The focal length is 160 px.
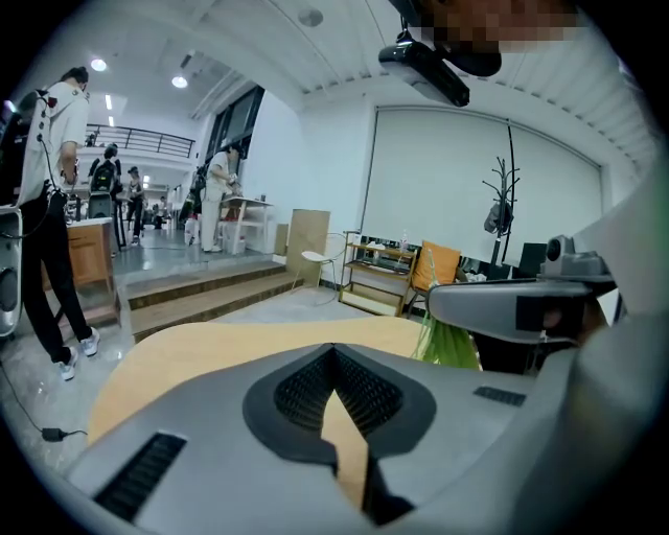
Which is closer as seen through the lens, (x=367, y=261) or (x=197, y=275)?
(x=197, y=275)

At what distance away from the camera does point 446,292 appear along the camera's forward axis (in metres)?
0.093

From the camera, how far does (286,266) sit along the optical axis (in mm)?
2246

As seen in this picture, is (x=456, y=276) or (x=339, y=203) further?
(x=339, y=203)

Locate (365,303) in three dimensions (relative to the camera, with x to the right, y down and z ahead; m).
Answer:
(0.333, 0.369, 1.586)

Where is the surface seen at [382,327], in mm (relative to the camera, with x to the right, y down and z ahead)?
(181, 222, 551)

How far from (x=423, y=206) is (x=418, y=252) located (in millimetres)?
552

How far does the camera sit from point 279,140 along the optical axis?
2.152 metres

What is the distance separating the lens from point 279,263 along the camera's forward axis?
7.272 ft

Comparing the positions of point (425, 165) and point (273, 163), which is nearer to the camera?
point (425, 165)

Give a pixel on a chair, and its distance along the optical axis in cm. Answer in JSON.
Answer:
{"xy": [418, 277], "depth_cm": 136.1}

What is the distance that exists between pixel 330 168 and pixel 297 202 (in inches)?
25.86

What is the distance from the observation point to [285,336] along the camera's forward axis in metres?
0.433

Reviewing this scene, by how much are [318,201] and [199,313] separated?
179.5cm

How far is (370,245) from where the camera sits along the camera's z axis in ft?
4.984

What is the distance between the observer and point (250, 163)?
8.349 feet

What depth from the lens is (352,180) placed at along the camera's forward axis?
1.748 meters

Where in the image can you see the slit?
(335, 356)

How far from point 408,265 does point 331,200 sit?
1242 millimetres
